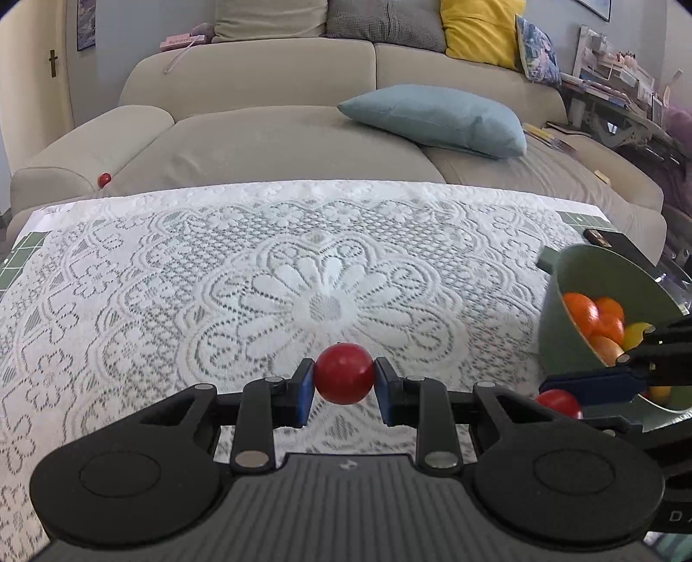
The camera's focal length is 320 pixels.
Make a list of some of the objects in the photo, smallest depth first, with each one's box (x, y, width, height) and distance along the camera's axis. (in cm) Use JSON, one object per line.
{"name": "orange fruit", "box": [589, 335, 35, 32], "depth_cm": 19.0}
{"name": "orange fruit", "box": [563, 293, 36, 46], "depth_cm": 19.7}
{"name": "orange fruit", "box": [592, 313, 33, 33], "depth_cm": 21.9}
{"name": "orange fruit", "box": [595, 297, 30, 26], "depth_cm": 24.8}
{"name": "green bowl", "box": [538, 244, 154, 185], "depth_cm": 26.3}
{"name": "white lace tablecloth", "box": [0, 181, 580, 381], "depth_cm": 26.5}
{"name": "light blue pillow", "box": [338, 84, 189, 74], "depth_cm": 63.2}
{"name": "beige sofa", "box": [8, 38, 658, 223], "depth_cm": 84.7}
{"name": "dark gray pillow", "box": [325, 0, 121, 53], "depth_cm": 93.3}
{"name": "blue patterned pillow", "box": [516, 15, 45, 73], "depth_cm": 97.0}

